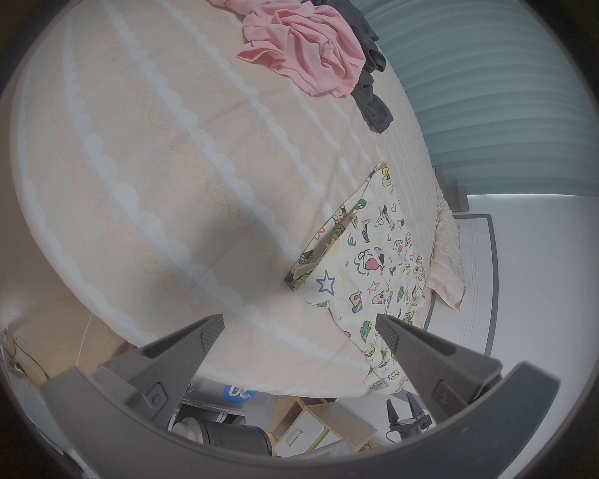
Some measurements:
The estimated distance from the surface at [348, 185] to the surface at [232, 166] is 17.2cm.
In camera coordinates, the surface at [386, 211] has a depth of 32.1cm.
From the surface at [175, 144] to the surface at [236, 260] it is 11.3cm.
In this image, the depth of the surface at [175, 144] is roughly 10.0cm.
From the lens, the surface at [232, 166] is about 13.2cm away.
